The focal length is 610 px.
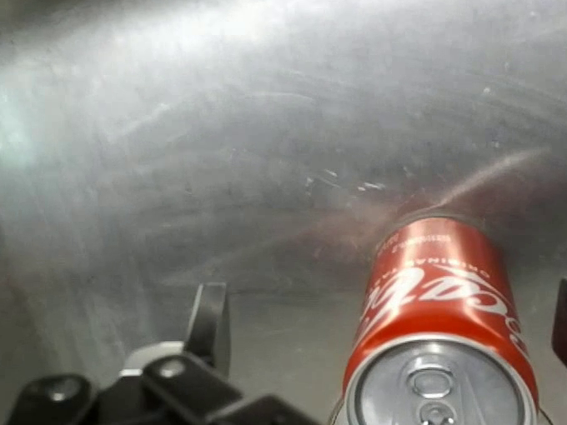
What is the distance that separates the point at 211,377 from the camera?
108 millimetres

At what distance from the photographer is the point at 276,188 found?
10.86 inches

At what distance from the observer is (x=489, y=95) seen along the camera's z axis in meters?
0.244

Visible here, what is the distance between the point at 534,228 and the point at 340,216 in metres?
0.081

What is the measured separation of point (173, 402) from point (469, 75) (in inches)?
7.48

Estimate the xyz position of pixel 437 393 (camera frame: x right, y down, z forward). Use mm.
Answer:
(44, 52, 172)

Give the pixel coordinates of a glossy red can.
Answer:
(434, 301)

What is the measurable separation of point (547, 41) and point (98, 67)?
188mm

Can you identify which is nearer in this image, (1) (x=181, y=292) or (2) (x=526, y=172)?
(2) (x=526, y=172)

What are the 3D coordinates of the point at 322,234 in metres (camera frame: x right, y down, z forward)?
(0.018, 0.010, 0.278)

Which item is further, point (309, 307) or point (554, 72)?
point (309, 307)

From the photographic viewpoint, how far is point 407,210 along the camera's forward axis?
26.6 centimetres

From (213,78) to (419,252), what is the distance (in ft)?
0.383

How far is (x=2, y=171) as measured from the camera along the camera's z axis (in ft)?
0.935

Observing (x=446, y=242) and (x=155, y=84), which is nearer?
(x=446, y=242)

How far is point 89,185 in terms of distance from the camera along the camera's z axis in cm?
29.3

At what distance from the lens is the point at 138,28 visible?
26.7 centimetres

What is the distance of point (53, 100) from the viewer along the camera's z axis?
28.3 cm
